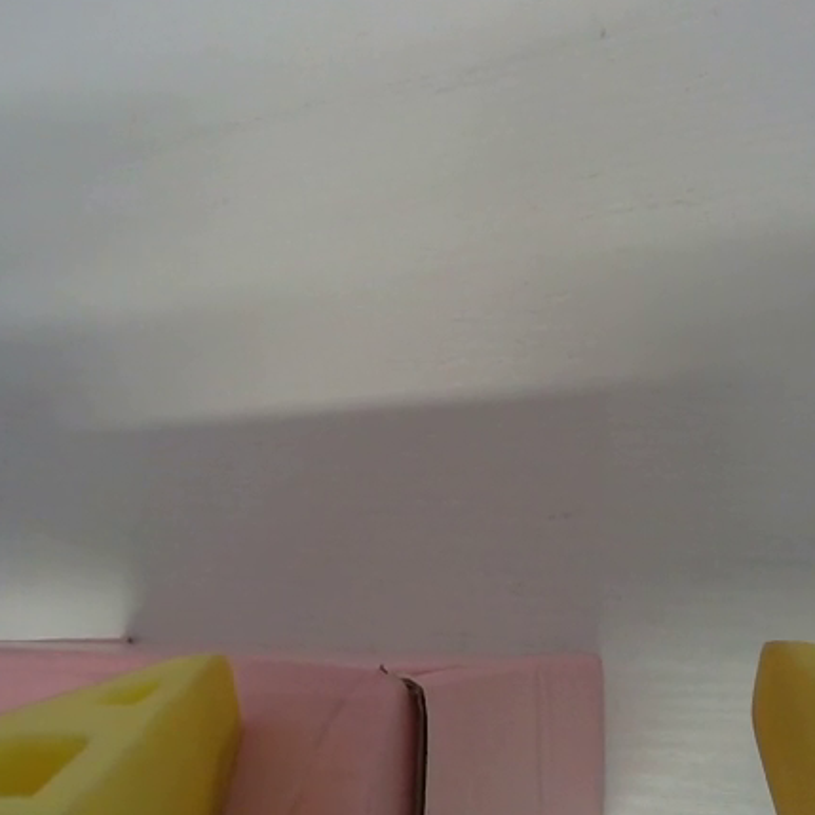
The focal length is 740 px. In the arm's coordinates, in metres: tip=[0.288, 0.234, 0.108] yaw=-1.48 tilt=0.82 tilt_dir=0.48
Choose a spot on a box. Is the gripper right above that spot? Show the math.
Box: pixel (466, 753)
Where the gripper would land: (637, 648)
Gap right in the image: about -0.008 m
Gap up in the image: about -0.011 m
Image right, in the arm's axes = (cos(yaw), sin(yaw)) = (cos(-1.48), sin(-1.48)) = (0.091, -0.996)
Image up, in the arm's axes = (-sin(yaw), cos(yaw)) = (0.996, 0.091)
Move = gap right * image right + gap up * image up = -0.008 * (0.091, -0.996) + (-0.011) * (0.996, 0.091) = (-0.012, 0.007) m
Target = tip + move = (0.288, 0.234) + (-0.012, 0.007) = (0.276, 0.241) m
Distance to move = sqrt((-0.012)^2 + 0.007^2) = 0.014 m
Lined up (within 0.02 m)? 0.014 < 0.02, so yes
